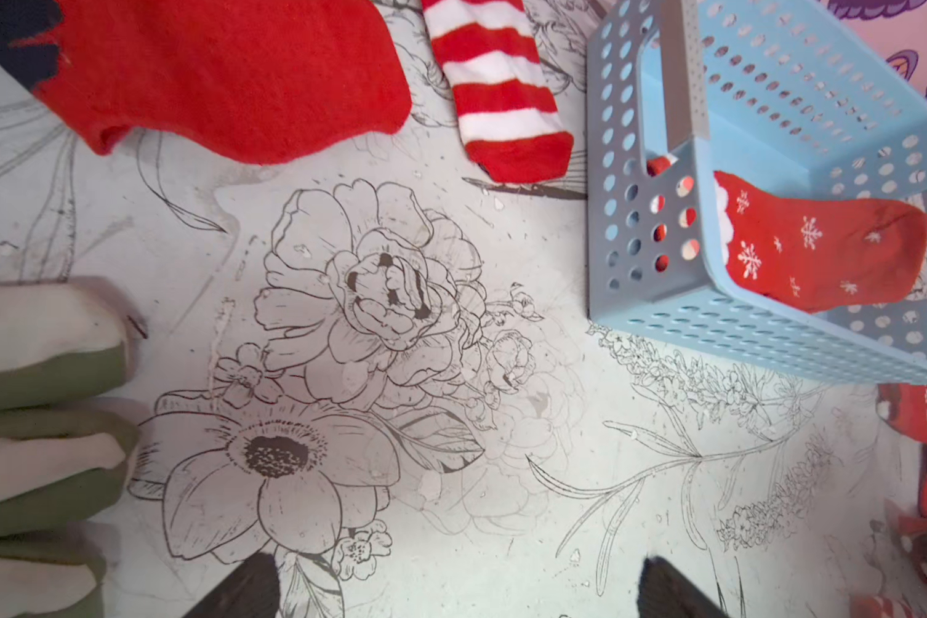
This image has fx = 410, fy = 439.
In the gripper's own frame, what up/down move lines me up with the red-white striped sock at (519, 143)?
78 mm up.
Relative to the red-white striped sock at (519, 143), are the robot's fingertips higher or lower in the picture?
Lower.
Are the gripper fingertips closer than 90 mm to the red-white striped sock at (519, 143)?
Nope.
